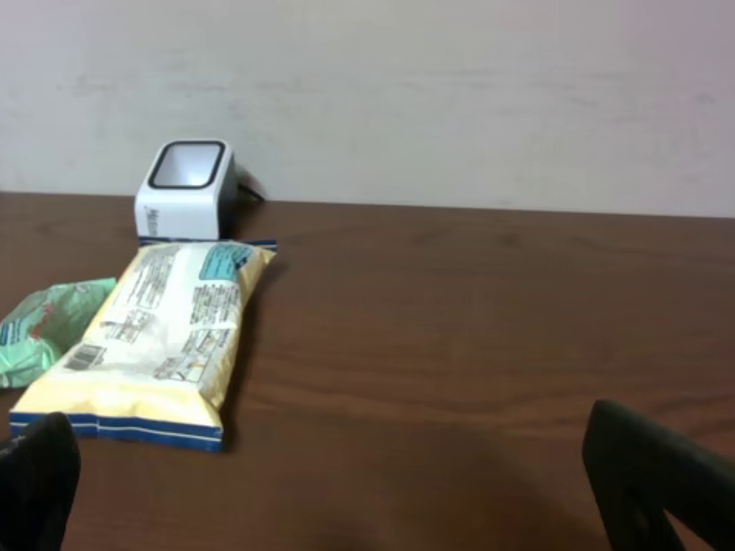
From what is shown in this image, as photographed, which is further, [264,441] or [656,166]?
[656,166]

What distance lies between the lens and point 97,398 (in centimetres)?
28.1

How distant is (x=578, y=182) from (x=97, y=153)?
582 millimetres

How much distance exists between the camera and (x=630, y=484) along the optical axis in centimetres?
8.6

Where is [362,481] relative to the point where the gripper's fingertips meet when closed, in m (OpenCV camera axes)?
(0.006, 0.080, 0.183)

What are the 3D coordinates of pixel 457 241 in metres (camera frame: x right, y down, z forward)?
(0.092, -0.036, 0.527)

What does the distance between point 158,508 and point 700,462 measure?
264mm

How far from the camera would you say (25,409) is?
0.28 meters

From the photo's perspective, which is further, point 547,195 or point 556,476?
point 547,195

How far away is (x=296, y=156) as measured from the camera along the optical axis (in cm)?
58.5

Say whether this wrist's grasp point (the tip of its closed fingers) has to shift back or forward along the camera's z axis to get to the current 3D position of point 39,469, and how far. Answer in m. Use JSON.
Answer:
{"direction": "back", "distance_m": 0.019}

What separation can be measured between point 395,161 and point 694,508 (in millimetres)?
531

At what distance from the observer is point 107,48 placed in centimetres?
53.8

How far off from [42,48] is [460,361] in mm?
582

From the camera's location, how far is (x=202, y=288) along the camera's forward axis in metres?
0.37

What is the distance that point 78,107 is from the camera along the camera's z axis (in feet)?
1.89

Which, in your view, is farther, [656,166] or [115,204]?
[115,204]

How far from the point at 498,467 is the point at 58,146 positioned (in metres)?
0.63

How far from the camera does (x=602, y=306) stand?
427 mm

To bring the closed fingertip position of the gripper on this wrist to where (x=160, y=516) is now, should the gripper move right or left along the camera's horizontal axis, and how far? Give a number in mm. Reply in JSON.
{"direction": "left", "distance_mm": 101}

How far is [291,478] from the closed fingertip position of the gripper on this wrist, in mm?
203

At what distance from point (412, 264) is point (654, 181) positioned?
11.49 inches

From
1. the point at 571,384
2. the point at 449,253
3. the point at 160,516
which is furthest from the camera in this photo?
the point at 449,253

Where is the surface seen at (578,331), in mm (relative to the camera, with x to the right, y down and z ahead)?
(161, 43, 398)

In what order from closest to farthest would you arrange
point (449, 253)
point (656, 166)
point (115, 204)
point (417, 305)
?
1. point (417, 305)
2. point (449, 253)
3. point (656, 166)
4. point (115, 204)

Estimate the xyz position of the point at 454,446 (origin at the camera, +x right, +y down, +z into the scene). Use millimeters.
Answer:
(51, 101, 300)

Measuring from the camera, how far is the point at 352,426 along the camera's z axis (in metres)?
0.31
